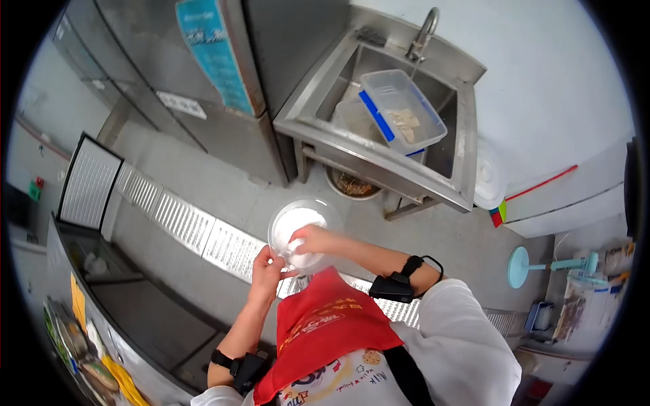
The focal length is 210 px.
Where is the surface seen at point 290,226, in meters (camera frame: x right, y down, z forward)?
(-0.078, 0.082, 0.471)

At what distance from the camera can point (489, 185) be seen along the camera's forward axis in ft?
3.390

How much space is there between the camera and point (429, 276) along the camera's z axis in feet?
1.009

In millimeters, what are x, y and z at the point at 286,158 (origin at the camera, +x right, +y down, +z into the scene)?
(-169, -146, 923)

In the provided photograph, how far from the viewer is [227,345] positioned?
25.8 centimetres

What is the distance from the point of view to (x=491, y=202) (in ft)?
3.485

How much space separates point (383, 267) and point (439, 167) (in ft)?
2.510

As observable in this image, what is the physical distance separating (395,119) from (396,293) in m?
0.684

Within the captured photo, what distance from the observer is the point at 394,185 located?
2.828 ft

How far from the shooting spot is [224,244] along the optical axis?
1272 millimetres

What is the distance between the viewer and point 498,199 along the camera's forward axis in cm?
105.2

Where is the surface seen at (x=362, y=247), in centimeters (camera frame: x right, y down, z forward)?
(7.1, 10.2, 36.3)

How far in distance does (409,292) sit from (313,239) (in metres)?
0.212

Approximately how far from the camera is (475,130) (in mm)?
680

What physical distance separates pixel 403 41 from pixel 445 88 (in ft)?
1.108

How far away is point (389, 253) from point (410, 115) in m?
0.692

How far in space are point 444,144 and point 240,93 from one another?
0.894 metres

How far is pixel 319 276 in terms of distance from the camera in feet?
2.637
